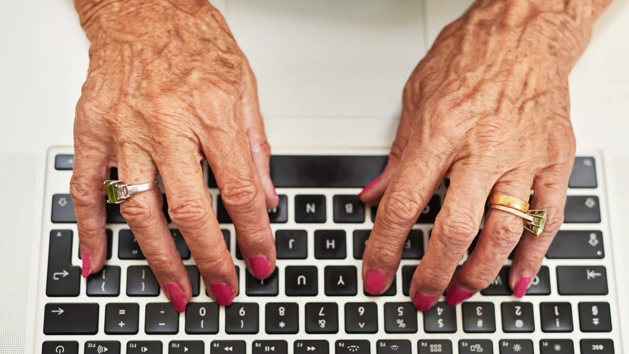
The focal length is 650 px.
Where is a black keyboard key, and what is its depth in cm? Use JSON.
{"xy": [324, 170], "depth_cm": 33.1}
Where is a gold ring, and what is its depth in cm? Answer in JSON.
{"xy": [509, 202], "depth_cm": 30.5}
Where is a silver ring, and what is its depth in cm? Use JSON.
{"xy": [125, 190], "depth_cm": 29.6}
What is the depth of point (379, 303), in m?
0.322
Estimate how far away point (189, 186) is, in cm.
29.4
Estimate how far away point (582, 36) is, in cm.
34.2
